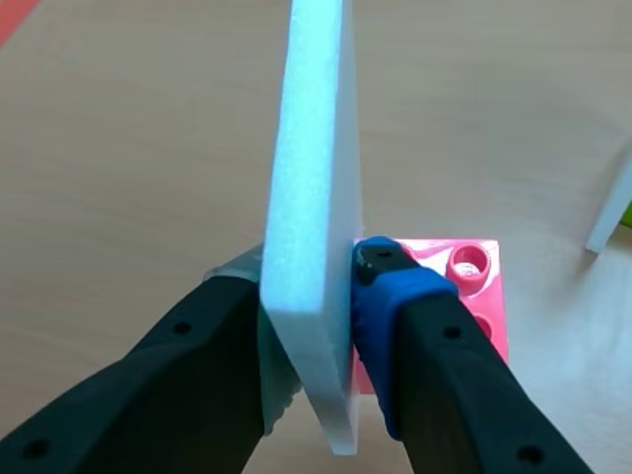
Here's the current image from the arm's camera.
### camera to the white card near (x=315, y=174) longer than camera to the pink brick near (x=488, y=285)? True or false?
false

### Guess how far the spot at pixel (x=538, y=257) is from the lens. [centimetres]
22.0

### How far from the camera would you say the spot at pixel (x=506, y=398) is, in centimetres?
7.2

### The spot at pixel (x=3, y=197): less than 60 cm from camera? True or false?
true

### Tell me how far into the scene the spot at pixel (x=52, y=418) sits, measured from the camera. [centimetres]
7.4

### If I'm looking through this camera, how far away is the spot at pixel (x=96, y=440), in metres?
0.069

